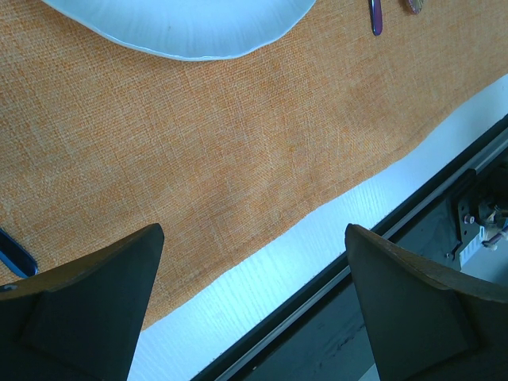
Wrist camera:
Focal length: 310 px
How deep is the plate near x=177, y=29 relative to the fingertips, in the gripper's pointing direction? ~8.0 centimeters
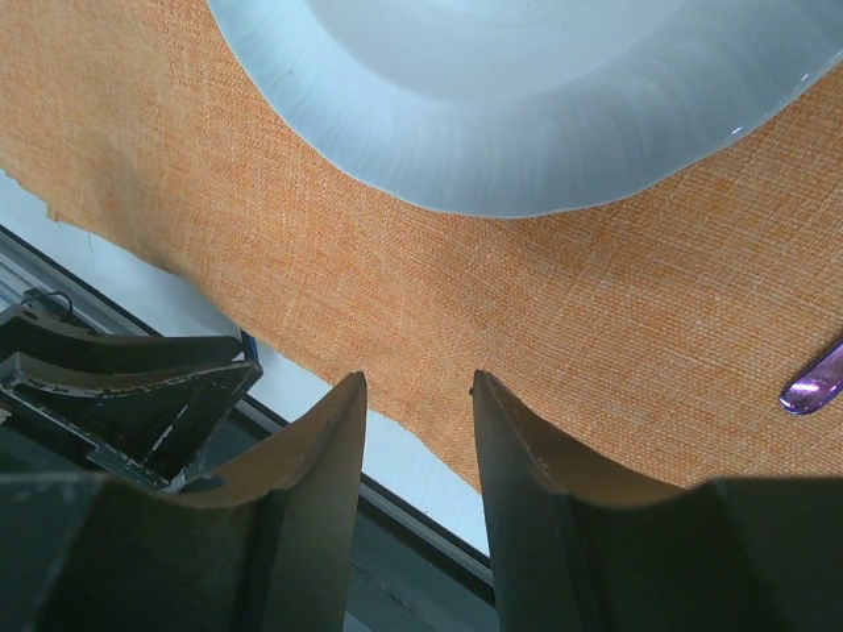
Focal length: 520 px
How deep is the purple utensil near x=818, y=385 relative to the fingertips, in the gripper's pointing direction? ~0.6 centimeters
